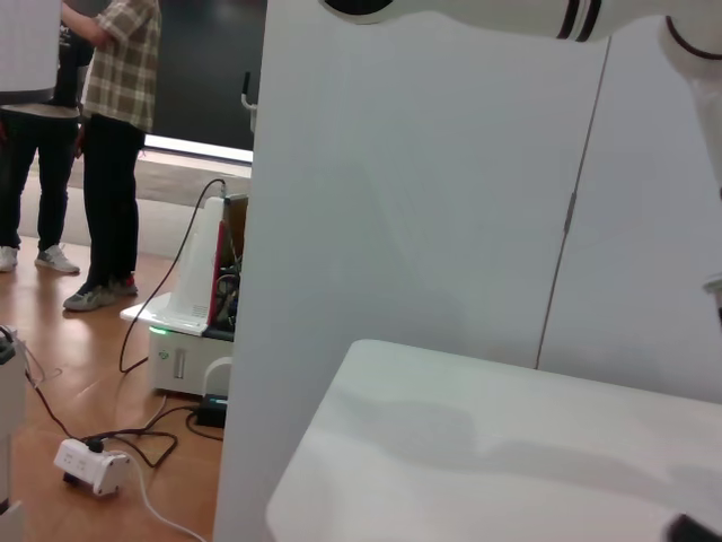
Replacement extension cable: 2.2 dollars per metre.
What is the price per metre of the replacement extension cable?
2.2 dollars per metre

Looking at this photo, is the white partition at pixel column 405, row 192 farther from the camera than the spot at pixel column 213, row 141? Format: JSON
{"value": false}

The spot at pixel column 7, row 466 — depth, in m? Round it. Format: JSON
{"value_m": 1.2}

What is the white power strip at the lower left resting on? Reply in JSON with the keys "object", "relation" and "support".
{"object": "white power strip", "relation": "on", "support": "floor"}

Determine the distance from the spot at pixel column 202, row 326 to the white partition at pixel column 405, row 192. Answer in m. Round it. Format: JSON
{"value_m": 1.5}

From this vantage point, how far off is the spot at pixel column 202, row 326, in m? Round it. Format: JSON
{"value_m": 2.1}

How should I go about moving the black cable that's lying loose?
Unplug it first, then coil it loosely without pulling hard or bending it sharply.

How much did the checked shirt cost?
Can't tell from the photo.

